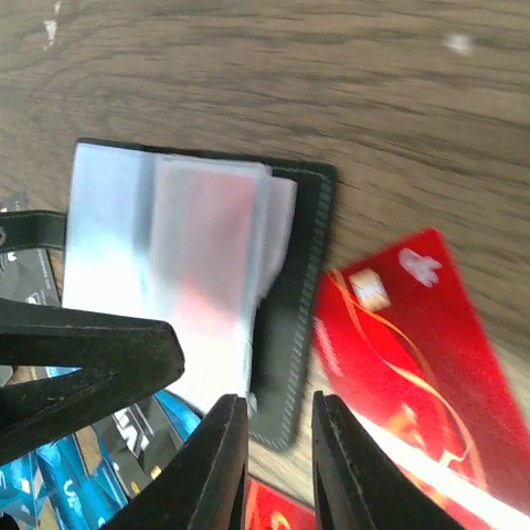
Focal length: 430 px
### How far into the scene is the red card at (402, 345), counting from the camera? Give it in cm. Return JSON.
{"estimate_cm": 13.2}

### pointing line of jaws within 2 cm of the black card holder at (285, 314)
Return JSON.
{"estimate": true}

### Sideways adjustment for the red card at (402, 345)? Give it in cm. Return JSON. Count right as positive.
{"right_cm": 3.8}

